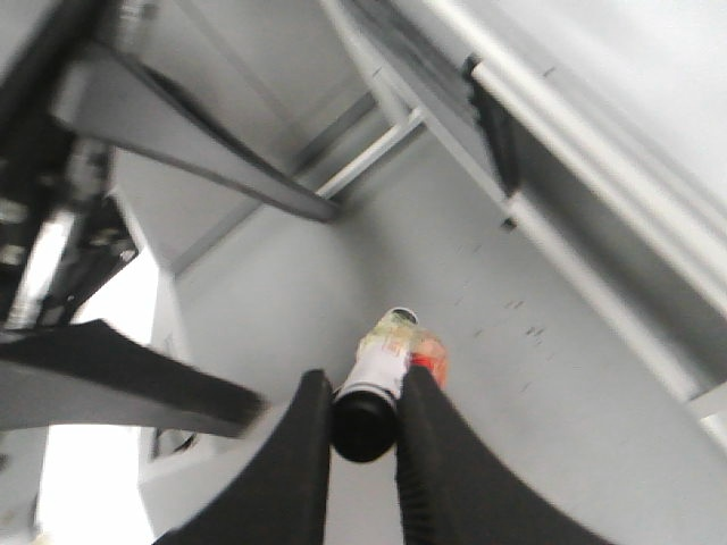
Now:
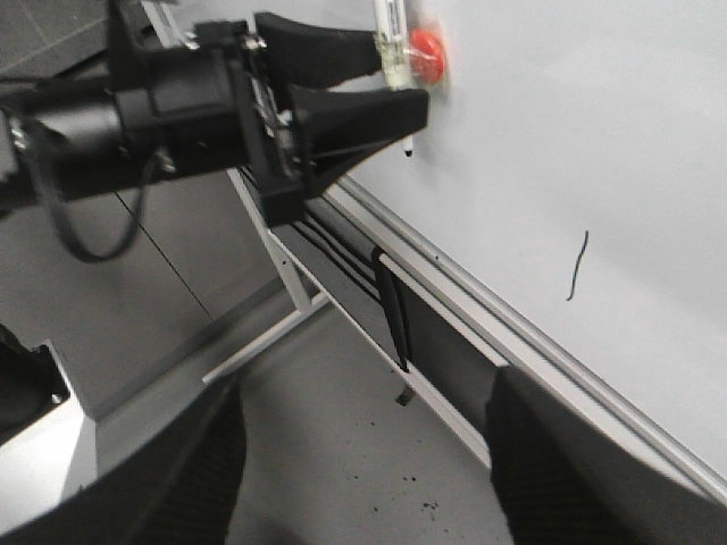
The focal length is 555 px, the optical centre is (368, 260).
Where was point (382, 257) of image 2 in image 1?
[479, 66]
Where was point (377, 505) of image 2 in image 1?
[478, 332]
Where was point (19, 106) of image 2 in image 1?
moved
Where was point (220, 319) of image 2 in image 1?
[316, 139]
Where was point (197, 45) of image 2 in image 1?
moved
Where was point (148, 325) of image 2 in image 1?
hidden
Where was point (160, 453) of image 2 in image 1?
on the gripper
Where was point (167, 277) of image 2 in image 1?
[255, 96]
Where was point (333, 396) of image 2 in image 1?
[434, 220]
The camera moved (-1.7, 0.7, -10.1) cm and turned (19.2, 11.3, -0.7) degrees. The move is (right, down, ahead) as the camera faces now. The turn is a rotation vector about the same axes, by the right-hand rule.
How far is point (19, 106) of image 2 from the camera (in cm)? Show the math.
In image 1: it moved, so can't triangulate
Depth: about 23.4 cm
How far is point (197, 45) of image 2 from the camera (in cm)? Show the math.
In image 1: it moved, so can't triangulate
Depth: about 25.1 cm
